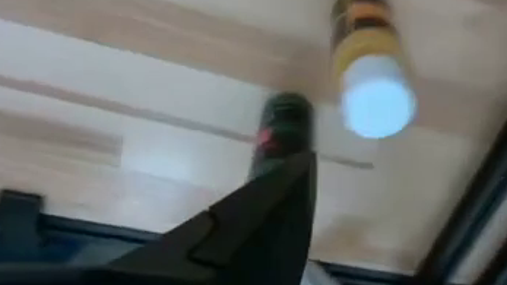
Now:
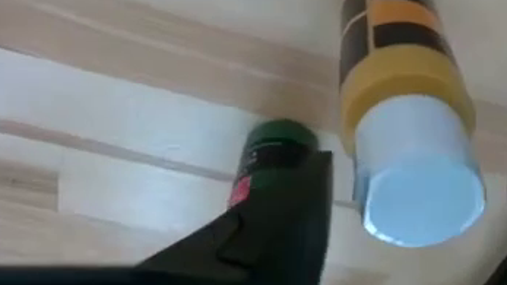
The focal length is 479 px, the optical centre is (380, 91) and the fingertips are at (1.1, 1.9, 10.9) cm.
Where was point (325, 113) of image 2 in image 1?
[319, 86]
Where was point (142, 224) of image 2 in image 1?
[183, 178]
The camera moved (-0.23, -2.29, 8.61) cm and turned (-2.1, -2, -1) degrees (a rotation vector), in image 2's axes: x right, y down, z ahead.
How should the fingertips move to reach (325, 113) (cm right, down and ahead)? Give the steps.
Same point in image 1: (319, 86)
Lens distortion: small
Without the rotation = (319, 86) rotated by (2.1, 2, 1) degrees = (336, 68)
Shift in y = 68 - 113 = -45 px
Pixels from centre = 68 - 91 = -23 px
Depth = (focal length × move down - pixels from centre × move ahead) / shift = (479 × (-2.29) - (-23) × 8.61) / (-45) = (-1096.91 - (-198.03)) / (-45) = -898.88 / (-45) = 20.0 cm
Right of the camera = (x - centre x) × depth / focal length = (325 - 380) × 20.0 / 479 = -2.3 cm
Down from the camera = (y - centre y) × depth / focal length = (113 - 91) × 20.0 / 479 = 0.9 cm
Offset = (right, down, depth) - fingertips = (-2.3, 0.9, 20.0) - (1.1, 1.9, 10.9) = (-3.4, -1.0, 9.1) cm
Between the fingers? no
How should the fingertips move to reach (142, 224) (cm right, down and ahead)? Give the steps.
Same point in image 1: (183, 178)
Lens distortion: small
Without the rotation = (183, 178) rotated by (2.1, 2, 1) degrees = (202, 156)
Shift in y = 156 - 224 = -68 px
Pixels from centre = 156 - 91 = 65 px
Depth = (focal length × move down - pixels from centre × move ahead) / shift = (479 × (-2.29) - 65 × 8.61) / (-68) = (-1096.91 - 559.65) / (-68) = -1656.56 / (-68) = 24.4 cm
Right of the camera = (x - centre x) × depth / focal length = (142 - 380) × 24.4 / 479 = -12.1 cm
Down from the camera = (y - centre y) × depth / focal length = (224 - 91) × 24.4 / 479 = 6.8 cm
Offset = (right, down, depth) - fingertips = (-12.1, 6.8, 24.4) - (1.1, 1.9, 10.9) = (-13.2, 4.9, 13.5) cm
Between the fingers? no
